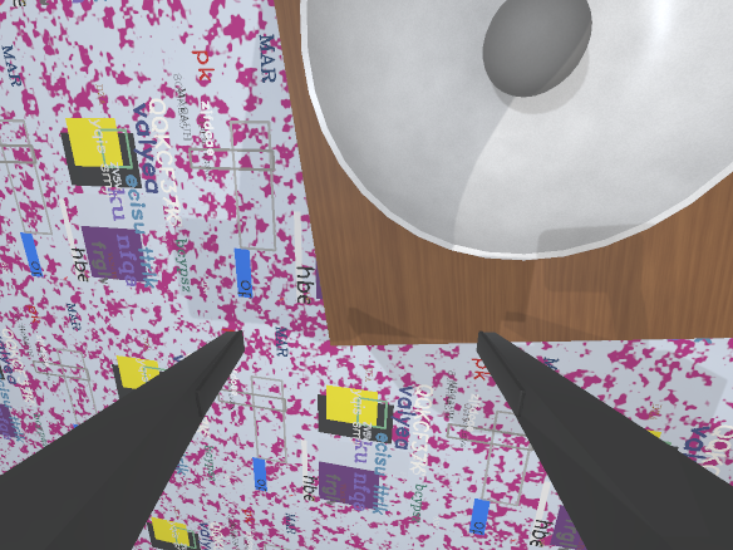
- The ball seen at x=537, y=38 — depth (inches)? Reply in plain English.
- Around 5.1 in.
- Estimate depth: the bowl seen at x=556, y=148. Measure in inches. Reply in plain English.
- About 6.9 in from the camera.
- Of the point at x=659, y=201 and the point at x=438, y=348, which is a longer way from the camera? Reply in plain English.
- I'd go with the point at x=438, y=348.
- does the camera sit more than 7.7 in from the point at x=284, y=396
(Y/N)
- Y
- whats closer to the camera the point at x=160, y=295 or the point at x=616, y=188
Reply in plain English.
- I'd say the point at x=616, y=188.
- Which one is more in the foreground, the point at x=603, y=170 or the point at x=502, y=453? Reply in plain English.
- The point at x=603, y=170.
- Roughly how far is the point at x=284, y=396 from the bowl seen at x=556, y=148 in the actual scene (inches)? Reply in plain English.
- 9.8 in
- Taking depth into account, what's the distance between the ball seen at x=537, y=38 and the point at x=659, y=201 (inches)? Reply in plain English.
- It comes to 3.4 in.
